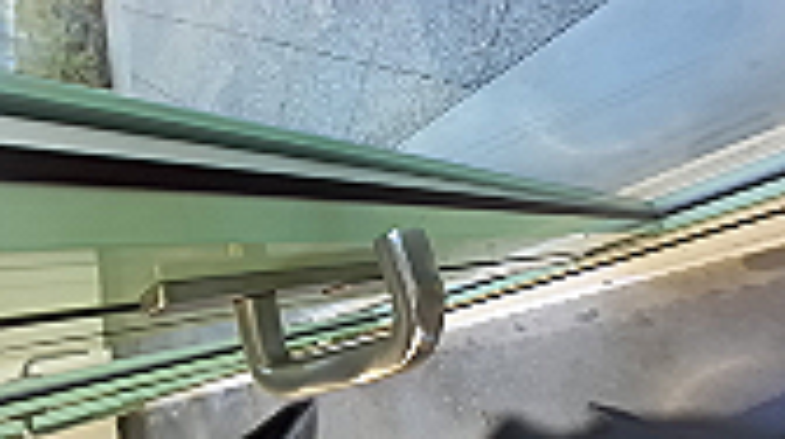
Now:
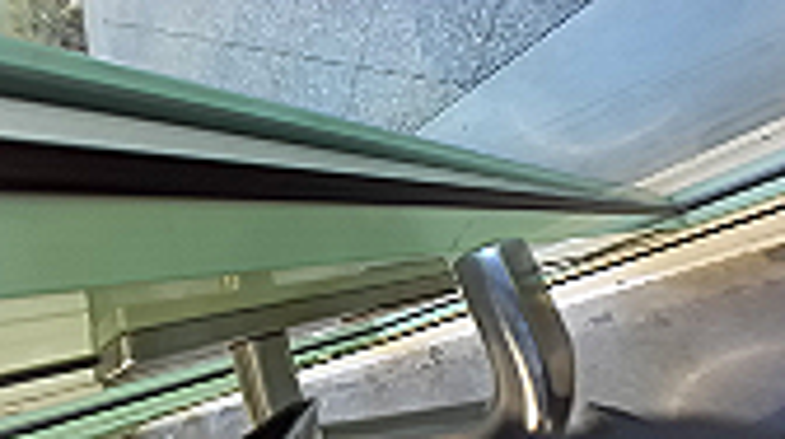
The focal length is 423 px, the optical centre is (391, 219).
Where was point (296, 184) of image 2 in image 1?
[287, 178]
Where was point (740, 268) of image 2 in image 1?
[719, 273]
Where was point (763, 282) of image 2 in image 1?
[741, 287]
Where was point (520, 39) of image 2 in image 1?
[524, 44]
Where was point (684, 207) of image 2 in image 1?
[662, 212]
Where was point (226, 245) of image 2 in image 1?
[236, 218]
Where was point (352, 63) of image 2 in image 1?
[362, 60]
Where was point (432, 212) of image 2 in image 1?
[398, 203]
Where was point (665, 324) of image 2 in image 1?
[648, 323]
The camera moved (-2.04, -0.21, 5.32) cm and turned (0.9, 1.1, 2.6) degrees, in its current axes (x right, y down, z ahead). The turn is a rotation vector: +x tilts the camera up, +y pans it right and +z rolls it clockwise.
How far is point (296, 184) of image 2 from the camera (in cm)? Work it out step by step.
Same point in image 1: (287, 178)
Lens distortion: small
Corrected for the turn = (287, 178) rotated by (-0.9, -1.1, -2.6) degrees = (277, 189)
Shift in x = 277 - 296 = -19 px
Pixels from centre = 277 - 391 = -114 px
Depth = (focal length × move right - pixels from centre × move ahead) / shift = (423 × (-2.04) - (-114) × 5.32) / (-19) = (-862.92 - (-606.48)) / (-19) = -256.44 / (-19) = 13.5 cm
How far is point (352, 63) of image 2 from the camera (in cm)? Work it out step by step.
Same point in image 1: (362, 60)
Lens distortion: small
Corrected for the turn = (362, 60) rotated by (-0.9, -1.1, -2.6) degrees = (347, 69)
Shift in y = 69 - 63 = 6 px, too small to triangulate
Estimated depth ≈ 115.8 cm
